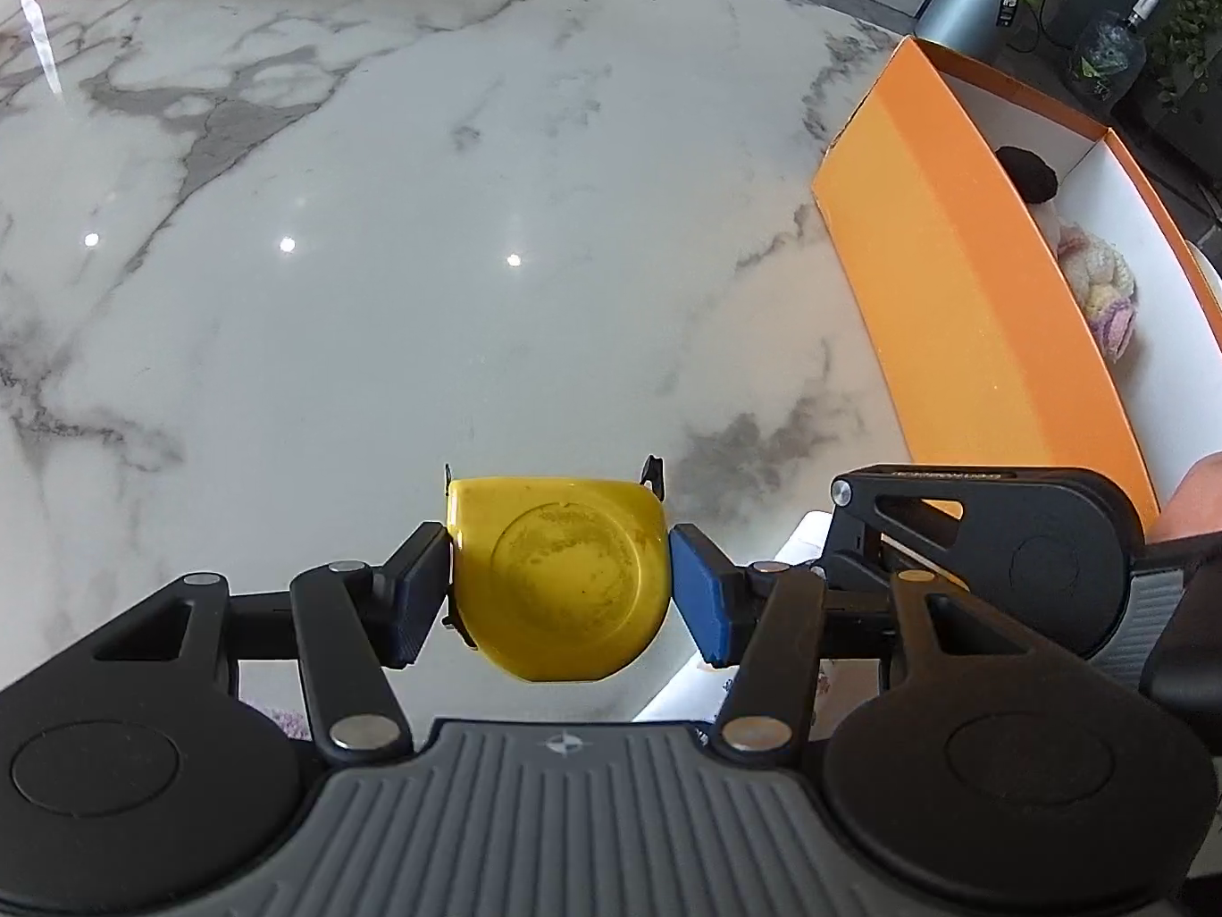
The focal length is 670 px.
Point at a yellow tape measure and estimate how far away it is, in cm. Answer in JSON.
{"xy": [559, 578], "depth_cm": 13.7}
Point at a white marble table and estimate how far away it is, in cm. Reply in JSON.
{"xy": [347, 248], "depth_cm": 27.3}
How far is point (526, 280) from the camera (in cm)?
28.5
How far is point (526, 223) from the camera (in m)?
0.300
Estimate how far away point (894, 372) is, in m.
0.296
